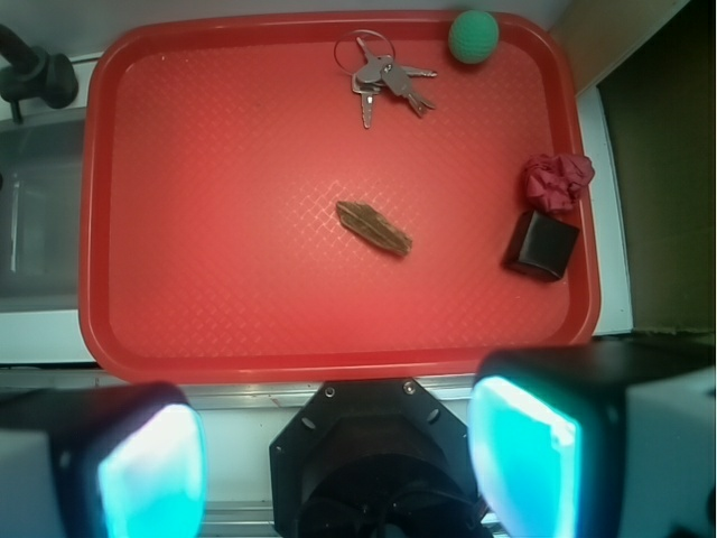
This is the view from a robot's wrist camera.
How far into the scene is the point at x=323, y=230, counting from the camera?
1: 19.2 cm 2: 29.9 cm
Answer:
2
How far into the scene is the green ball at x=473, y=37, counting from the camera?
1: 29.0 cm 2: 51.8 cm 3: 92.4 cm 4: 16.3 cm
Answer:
1
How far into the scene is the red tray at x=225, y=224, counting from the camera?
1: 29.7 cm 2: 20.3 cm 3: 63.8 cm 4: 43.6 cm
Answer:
1
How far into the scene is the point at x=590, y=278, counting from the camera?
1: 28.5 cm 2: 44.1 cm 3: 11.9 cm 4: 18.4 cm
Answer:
1
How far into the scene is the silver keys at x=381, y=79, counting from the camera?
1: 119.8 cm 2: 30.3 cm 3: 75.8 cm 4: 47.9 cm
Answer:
2
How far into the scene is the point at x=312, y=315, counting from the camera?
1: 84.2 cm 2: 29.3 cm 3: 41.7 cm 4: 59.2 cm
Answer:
2
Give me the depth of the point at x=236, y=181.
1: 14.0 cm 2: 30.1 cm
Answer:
2
